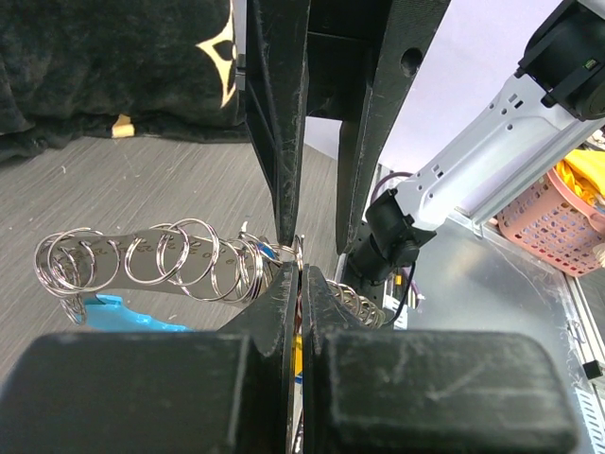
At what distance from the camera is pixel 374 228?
1.670 feet

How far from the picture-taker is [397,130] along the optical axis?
76.7cm

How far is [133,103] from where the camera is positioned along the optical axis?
1.714ft

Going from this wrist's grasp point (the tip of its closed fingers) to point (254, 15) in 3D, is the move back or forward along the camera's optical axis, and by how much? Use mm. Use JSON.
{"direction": "back", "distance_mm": 24}

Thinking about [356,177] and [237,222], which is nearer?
[356,177]

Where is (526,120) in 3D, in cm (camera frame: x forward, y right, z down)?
(36.4, 22.2, -10.7)

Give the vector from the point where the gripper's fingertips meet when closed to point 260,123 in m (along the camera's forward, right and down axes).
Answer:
(0.032, -0.019, -0.069)

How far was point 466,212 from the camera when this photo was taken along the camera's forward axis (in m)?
0.834

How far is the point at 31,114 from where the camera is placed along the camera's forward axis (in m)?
0.446

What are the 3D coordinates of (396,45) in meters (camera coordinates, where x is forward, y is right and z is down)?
(0.133, 0.034, -0.066)

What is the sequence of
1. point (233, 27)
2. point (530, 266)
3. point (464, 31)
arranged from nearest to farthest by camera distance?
point (233, 27)
point (464, 31)
point (530, 266)

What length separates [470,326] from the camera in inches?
24.11

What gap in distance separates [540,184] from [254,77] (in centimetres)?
78.9

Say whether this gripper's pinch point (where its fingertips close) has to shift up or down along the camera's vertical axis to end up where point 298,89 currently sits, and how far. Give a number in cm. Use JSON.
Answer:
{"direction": "up", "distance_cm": 6.8}

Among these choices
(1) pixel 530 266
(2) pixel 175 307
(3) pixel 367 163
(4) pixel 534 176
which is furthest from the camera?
(1) pixel 530 266

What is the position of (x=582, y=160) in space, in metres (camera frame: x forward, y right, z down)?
(0.735, 0.561, -0.137)

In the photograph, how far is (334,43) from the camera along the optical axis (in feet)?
0.507

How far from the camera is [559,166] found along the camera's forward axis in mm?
739

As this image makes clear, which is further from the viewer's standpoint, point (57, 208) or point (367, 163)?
point (57, 208)

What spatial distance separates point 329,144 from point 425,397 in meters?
0.805

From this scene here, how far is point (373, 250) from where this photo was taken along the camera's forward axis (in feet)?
1.754

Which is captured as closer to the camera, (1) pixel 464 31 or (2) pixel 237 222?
(2) pixel 237 222

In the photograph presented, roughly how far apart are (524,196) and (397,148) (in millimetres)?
295

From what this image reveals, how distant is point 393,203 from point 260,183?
0.238m

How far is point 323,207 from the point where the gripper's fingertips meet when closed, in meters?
0.506

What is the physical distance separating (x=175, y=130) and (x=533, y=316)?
736 mm

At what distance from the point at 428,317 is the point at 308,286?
20.74 inches
